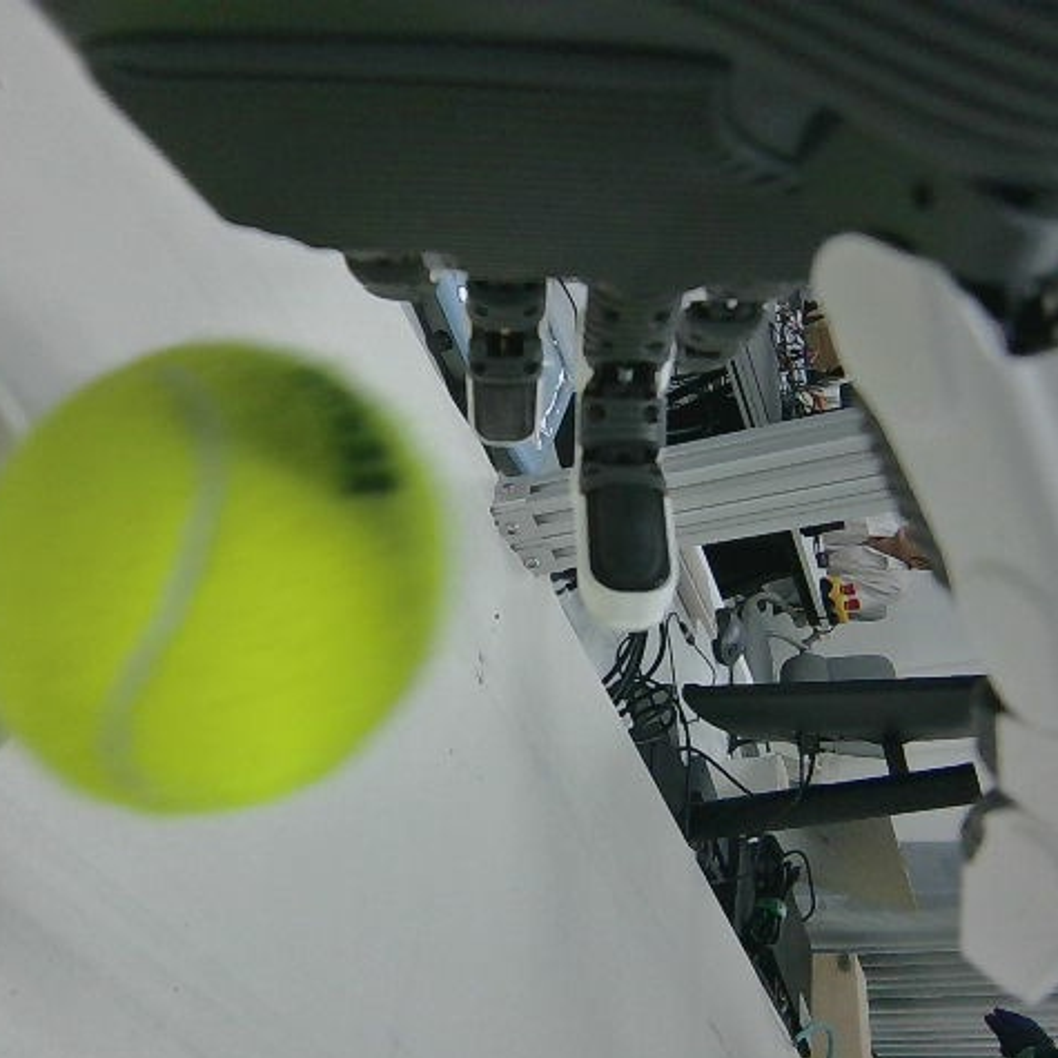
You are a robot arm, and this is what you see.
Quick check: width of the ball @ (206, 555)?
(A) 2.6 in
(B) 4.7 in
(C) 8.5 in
(A)
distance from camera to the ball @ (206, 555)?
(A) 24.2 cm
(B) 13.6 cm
(B)
